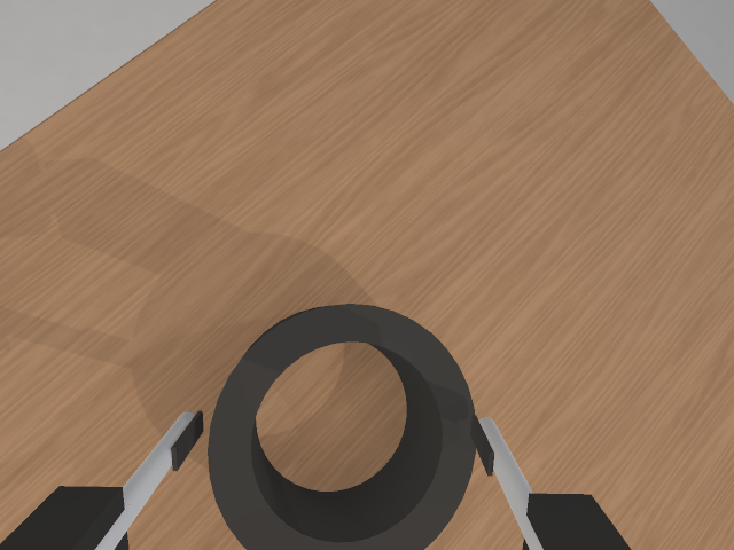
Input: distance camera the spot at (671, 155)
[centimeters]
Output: 27.4 cm.
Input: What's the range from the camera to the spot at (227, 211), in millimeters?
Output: 211 mm.
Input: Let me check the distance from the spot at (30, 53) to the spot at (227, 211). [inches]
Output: 47.8 in.
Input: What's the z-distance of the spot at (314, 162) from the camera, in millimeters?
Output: 223 mm.
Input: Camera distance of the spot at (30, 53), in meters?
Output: 1.029 m.
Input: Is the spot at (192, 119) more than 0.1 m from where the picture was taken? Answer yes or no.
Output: Yes.
